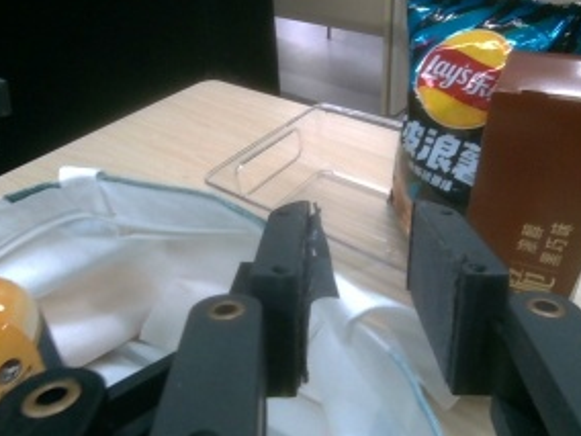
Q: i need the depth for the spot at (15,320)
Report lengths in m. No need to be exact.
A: 0.19 m.
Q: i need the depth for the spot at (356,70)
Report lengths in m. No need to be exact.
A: 2.23 m.
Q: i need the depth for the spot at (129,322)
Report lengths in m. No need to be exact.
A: 0.31 m.
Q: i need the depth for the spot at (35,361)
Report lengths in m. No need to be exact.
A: 0.20 m.
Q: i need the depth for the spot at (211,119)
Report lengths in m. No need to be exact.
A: 0.59 m.
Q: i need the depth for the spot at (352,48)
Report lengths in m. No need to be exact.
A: 2.48 m.
